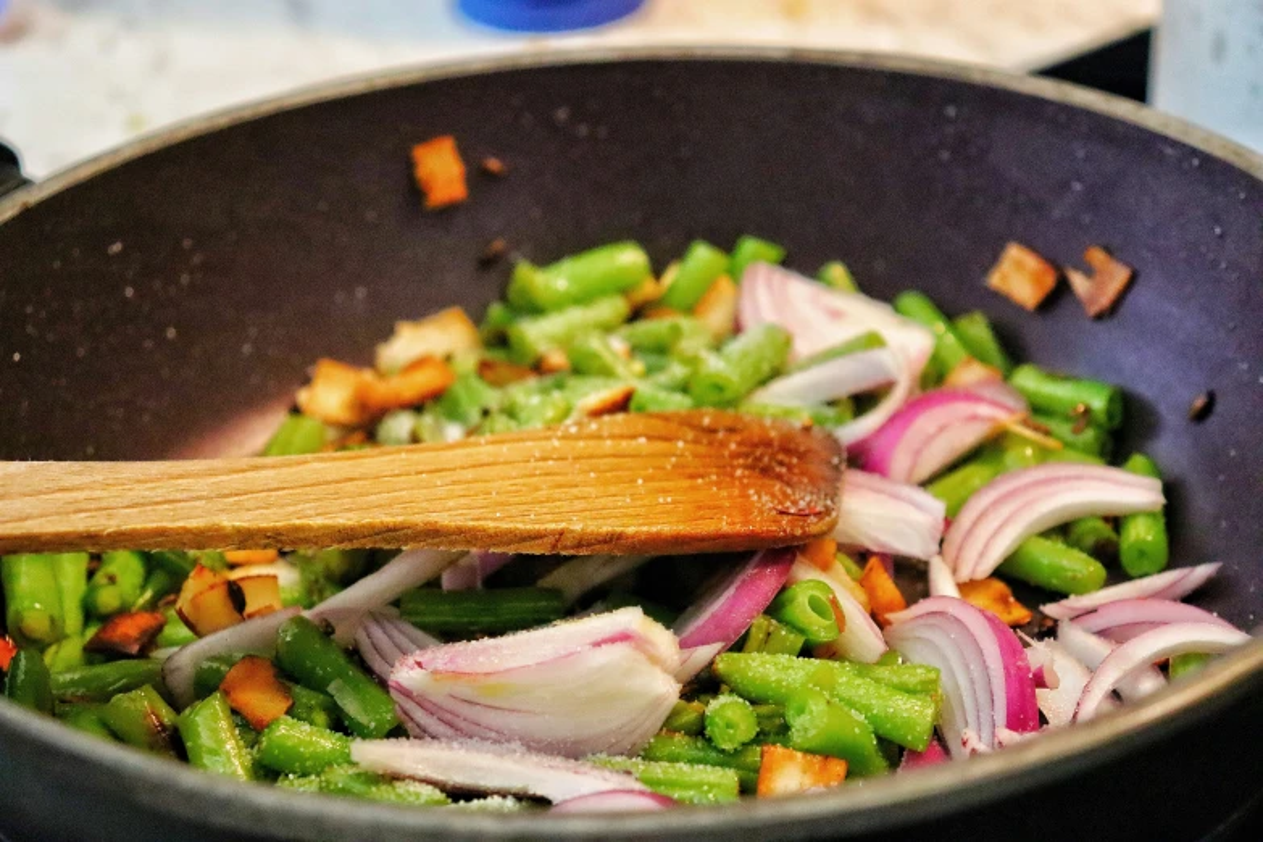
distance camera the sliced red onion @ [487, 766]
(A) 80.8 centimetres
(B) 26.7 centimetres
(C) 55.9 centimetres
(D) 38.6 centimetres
(B)
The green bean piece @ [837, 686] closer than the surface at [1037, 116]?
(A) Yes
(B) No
(A)
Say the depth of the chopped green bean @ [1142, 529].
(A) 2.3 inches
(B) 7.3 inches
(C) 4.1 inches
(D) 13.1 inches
(D)
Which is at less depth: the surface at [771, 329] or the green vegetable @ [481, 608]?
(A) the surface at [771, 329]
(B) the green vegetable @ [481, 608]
(B)
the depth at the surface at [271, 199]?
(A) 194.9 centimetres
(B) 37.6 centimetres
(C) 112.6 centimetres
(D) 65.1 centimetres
(B)
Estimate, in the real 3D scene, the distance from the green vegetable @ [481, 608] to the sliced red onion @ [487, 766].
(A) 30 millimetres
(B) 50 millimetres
(B)
